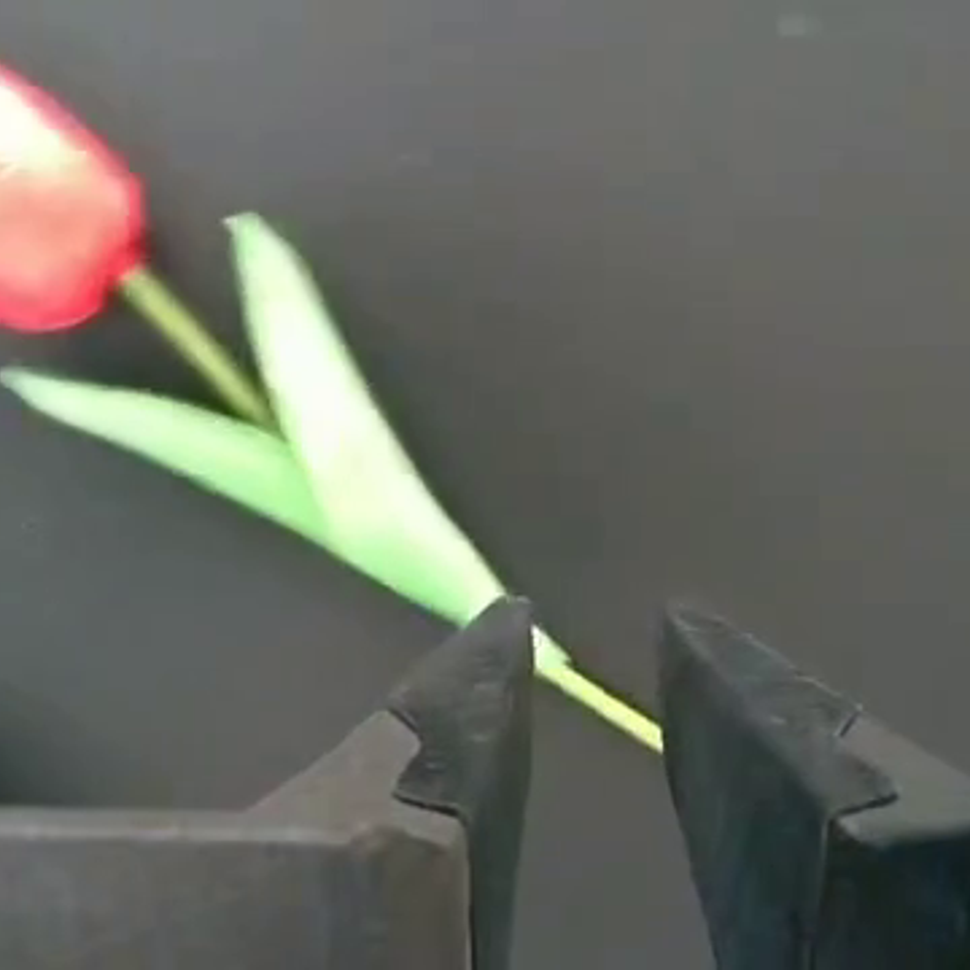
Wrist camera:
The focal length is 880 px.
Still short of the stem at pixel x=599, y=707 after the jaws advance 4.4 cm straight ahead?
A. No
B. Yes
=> B. Yes
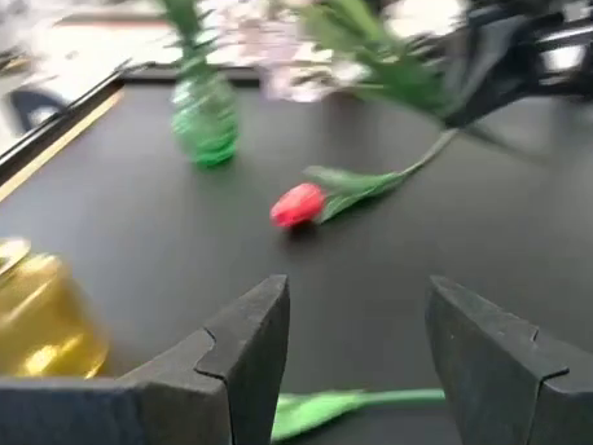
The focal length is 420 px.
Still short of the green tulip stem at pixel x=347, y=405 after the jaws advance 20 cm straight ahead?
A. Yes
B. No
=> B. No
